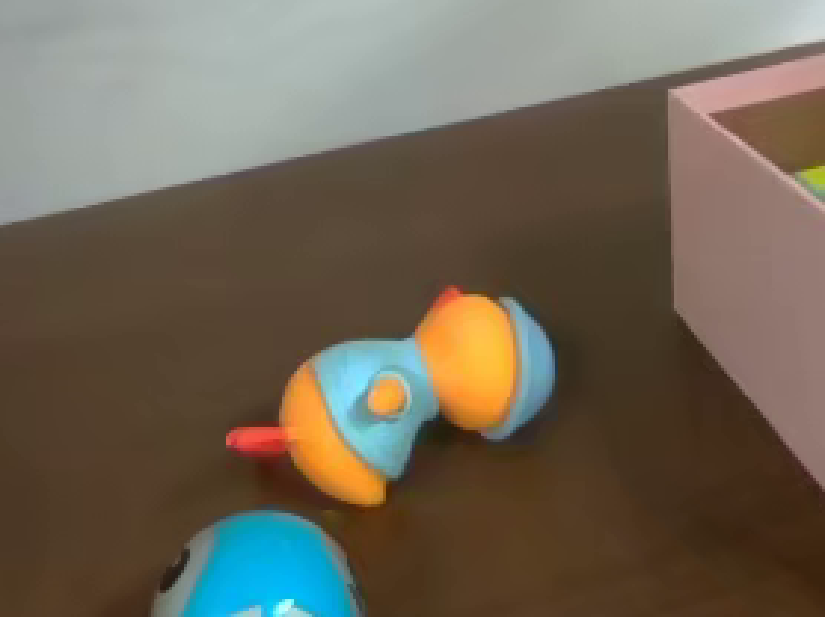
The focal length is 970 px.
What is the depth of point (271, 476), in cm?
37.4
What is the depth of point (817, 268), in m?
0.29
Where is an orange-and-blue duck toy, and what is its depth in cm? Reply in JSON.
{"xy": [464, 375], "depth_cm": 34.6}
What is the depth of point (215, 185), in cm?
61.5
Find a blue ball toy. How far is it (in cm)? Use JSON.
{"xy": [259, 603], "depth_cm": 25.0}
